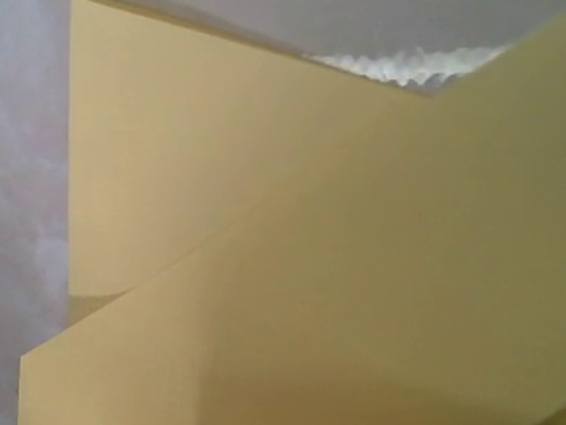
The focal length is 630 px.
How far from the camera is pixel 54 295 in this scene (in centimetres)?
10.5

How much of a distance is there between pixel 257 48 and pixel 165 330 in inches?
1.65

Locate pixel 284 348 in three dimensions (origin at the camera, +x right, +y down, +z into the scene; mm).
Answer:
(0, 16, 74)

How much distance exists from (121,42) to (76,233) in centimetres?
3.2

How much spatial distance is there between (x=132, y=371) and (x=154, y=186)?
1.24 inches

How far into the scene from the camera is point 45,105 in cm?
9.2

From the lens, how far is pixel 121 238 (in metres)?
0.088

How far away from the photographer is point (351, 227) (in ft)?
0.212

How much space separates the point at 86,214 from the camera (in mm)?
92

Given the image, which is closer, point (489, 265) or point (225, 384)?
point (489, 265)

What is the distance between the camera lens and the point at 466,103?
2.17 inches

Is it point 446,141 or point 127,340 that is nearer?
point 446,141

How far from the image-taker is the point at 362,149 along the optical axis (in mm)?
62

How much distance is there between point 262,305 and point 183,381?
0.070ft

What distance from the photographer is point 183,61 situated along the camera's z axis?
0.239 ft

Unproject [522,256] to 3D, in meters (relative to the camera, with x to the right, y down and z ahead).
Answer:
(0.020, 0.004, 0.056)

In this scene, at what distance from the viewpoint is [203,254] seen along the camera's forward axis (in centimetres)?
7.8

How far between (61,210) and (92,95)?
2.2cm

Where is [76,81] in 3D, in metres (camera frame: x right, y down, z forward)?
(-0.029, -0.019, 0.086)

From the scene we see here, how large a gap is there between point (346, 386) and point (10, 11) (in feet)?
0.240

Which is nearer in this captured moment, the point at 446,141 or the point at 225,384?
the point at 446,141
